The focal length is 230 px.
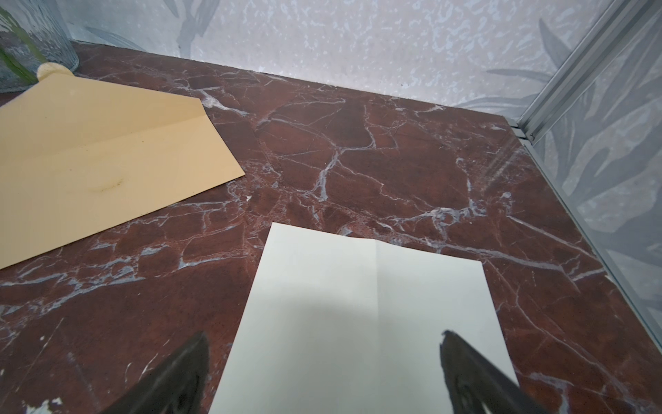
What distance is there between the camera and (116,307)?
154mm

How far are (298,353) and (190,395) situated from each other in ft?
0.252

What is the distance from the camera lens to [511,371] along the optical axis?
0.158 m

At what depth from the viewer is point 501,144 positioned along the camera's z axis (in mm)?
329

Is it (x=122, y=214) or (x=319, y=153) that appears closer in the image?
(x=122, y=214)

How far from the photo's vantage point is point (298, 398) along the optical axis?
13.5 centimetres

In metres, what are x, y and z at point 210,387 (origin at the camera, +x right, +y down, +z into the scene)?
(-0.065, 0.097, 0.135)

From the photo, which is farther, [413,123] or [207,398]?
[413,123]

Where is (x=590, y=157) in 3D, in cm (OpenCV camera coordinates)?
(36.8, -6.5, 32.0)

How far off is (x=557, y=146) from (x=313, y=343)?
0.462m

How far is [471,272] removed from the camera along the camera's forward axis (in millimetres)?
200

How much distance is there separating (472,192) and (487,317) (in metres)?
0.134

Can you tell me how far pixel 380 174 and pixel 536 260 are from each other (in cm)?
16.3

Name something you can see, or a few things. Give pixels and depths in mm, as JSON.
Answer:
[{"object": "tan envelope", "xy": [100, 157], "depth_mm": 228}]

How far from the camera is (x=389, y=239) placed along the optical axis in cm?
21.1

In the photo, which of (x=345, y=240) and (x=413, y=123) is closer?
(x=345, y=240)

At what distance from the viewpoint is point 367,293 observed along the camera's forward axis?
0.583 ft

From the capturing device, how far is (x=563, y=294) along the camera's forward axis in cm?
19.8
